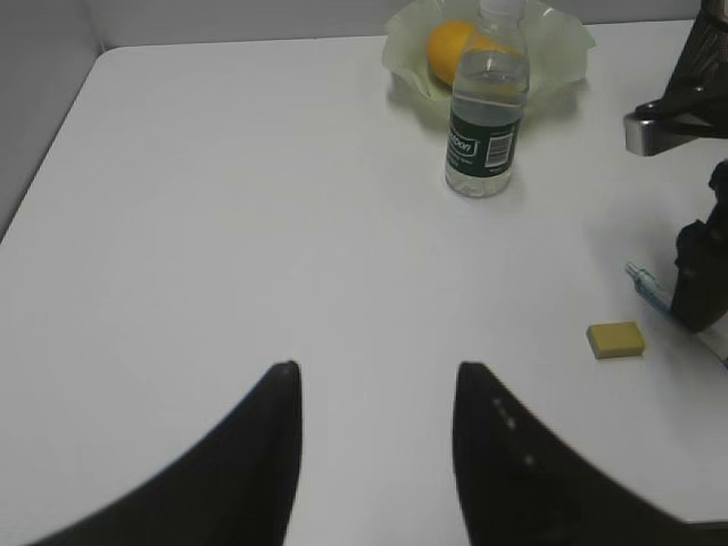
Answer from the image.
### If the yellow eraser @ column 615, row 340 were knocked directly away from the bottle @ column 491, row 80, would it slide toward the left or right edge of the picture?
right

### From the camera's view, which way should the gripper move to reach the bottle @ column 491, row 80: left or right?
right

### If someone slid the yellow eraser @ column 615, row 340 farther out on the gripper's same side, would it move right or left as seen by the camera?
right

